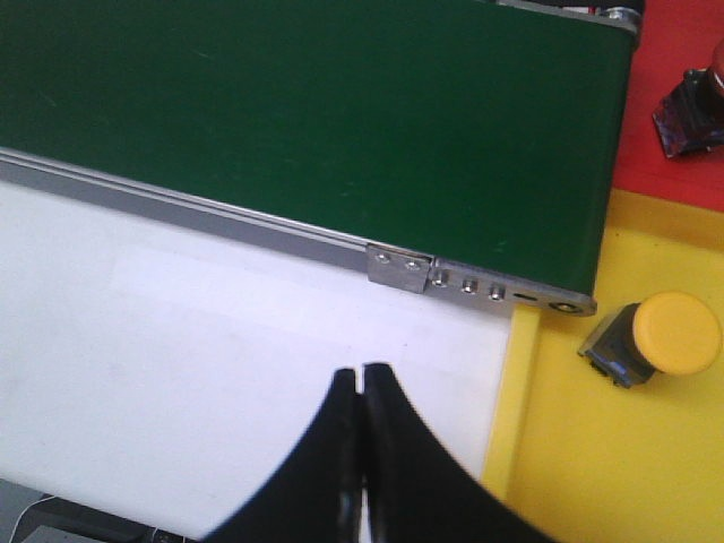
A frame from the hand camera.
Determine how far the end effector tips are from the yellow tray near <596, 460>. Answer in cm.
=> 24.0cm.
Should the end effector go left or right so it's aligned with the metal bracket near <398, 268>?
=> Right.
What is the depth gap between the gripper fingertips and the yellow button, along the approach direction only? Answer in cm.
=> 12.8cm.
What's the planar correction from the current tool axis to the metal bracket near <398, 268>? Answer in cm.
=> Right by 1.7cm, then down by 3.7cm.
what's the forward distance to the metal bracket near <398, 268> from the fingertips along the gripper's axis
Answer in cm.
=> 17.5cm.
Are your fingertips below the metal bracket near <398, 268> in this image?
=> Yes.
